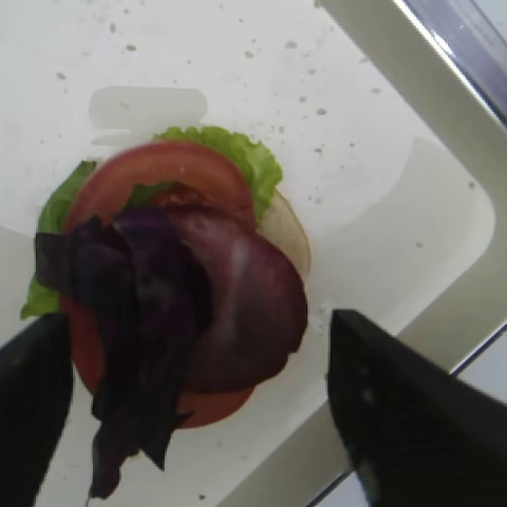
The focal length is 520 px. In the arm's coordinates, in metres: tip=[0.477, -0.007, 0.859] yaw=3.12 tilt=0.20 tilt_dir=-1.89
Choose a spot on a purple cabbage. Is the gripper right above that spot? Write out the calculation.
Purple cabbage: pixel (176, 305)
Where the gripper would land: (197, 322)
Gap right in the image ≈ -0.005 m
Gap up in the image ≈ 0.006 m
Image right, in the arm's axes = (cos(yaw), sin(yaw)) = (cos(3.12), sin(3.12)) = (-1.000, 0.022)
Image up, in the arm's axes = (-sin(yaw), cos(yaw)) = (-0.022, -1.000)
Move = gap right · image right + gap up · image up = -0.005 · (-1.000, 0.022) + 0.006 · (-0.022, -1.000) = (0.005, -0.006) m
Target = tip + move = (0.477, -0.007) + (0.005, -0.006) = (0.482, -0.013) m
Length of the move = √(0.005² + (-0.006)²) = 0.008 m
Lined up (within 0.02 m)? 0.008 < 0.02, so yes
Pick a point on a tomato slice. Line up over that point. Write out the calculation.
Tomato slice: pixel (157, 177)
Where the gripper would land: (197, 322)
Gap right in the image ≈ -0.010 m
Gap up in the image ≈ 0.037 m
Image right, in the arm's axes = (cos(yaw), sin(yaw)) = (cos(3.12), sin(3.12)) = (-1.000, 0.022)
Image up, in the arm's axes = (-sin(yaw), cos(yaw)) = (-0.022, -1.000)
Move = gap right · image right + gap up · image up = -0.010 · (-1.000, 0.022) + 0.037 · (-0.022, -1.000) = (0.009, -0.037) m
Target = tip + move = (0.477, -0.007) + (0.009, -0.037) = (0.486, -0.044) m
Length of the move = √(0.009² + (-0.037)²) = 0.038 m
Lined up before moving (within 0.02 m)? 0.038 ≥ 0.02, so no
